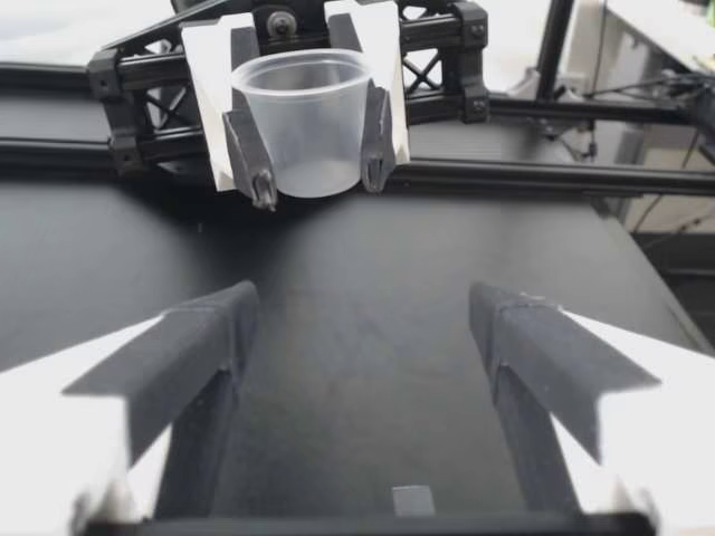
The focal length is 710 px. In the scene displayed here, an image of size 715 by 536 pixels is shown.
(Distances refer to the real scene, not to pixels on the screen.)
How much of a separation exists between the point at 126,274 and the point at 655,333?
1.138 ft

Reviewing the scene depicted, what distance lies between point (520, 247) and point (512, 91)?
0.988ft

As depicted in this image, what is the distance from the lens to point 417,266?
50.5 cm

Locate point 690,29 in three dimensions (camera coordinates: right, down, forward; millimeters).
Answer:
(486, -367, 1110)

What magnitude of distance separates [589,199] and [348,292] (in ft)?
0.848

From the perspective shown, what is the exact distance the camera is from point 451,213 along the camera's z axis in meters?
0.572

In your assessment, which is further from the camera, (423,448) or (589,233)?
(589,233)

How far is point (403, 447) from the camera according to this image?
367 mm

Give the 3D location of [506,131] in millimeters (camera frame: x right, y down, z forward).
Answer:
(128, -134, 719)

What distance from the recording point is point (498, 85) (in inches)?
32.08

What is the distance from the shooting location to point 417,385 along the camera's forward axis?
0.405 metres

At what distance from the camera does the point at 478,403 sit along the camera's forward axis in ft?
1.304

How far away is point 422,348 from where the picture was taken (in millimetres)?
432

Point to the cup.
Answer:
(302,123)

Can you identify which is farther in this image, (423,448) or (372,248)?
(372,248)

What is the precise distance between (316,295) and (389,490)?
0.158 m

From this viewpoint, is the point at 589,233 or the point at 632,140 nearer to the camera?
the point at 589,233

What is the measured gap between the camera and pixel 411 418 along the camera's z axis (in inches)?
15.13
